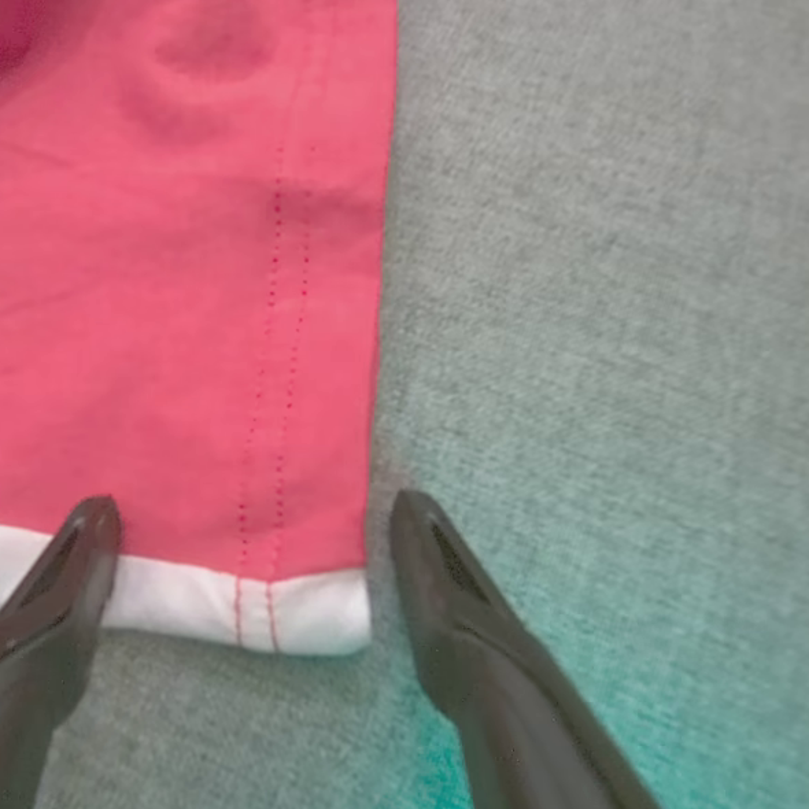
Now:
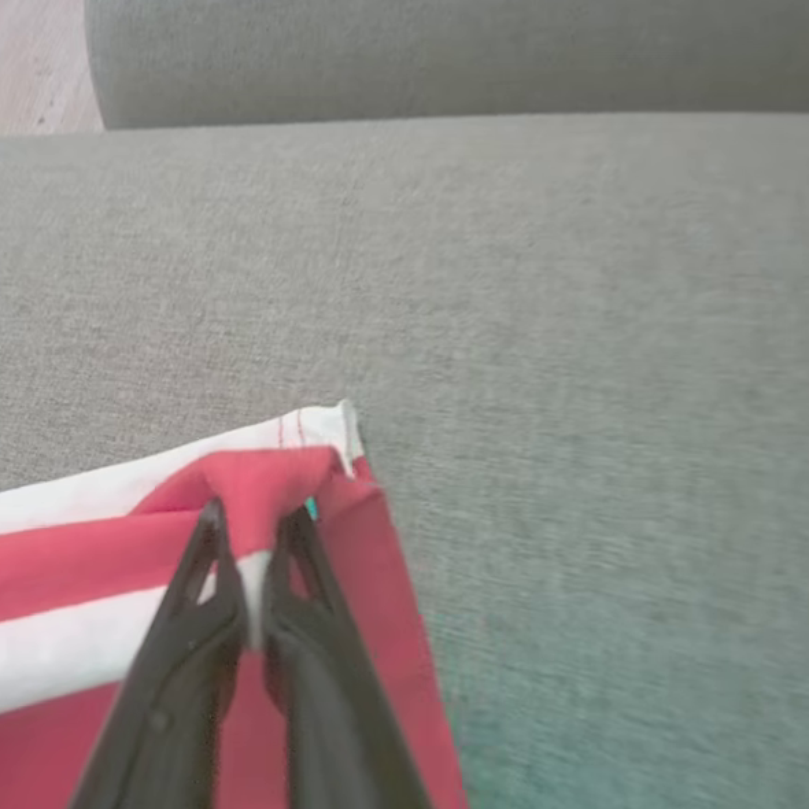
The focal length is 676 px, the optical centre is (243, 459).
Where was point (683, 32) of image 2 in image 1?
out of view
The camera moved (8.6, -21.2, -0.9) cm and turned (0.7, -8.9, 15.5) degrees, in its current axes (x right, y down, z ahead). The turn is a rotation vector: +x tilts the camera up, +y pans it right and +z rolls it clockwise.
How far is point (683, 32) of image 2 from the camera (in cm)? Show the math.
Same point in image 1: out of view, so can't triangulate
Estimated depth ≈ 30.1 cm
